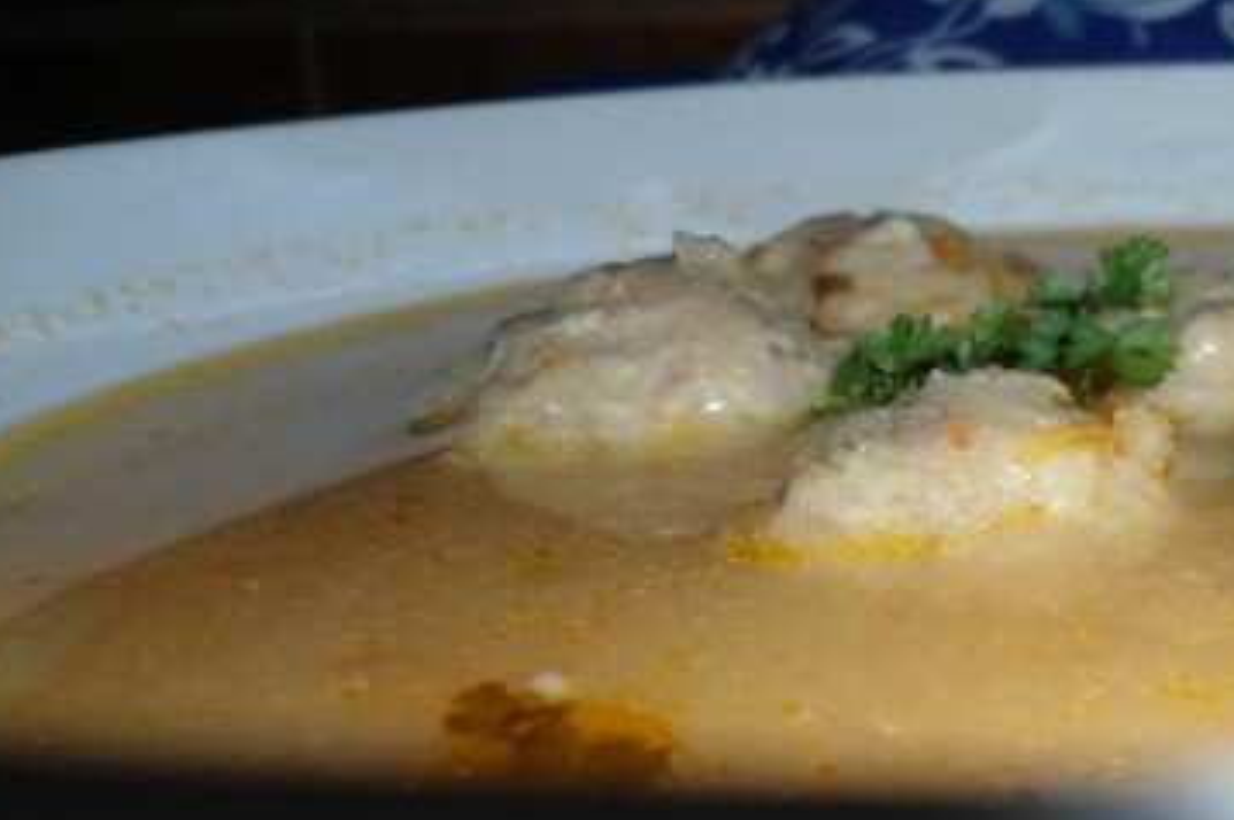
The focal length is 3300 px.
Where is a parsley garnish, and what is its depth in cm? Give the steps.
Location: (1028, 335)
Endpoints: (811, 408), (1173, 301)
Apparent size = sqrt((1173 - 811)^2 + (408 - 301)^2) = 377 px
Real size ≈ 3.3 cm
Depth = focal length * real size / apparent size = 3300 * 3.3 / 377 = 28.9 cm
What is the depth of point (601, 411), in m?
0.292
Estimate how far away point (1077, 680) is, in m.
0.241
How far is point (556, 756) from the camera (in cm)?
23.5
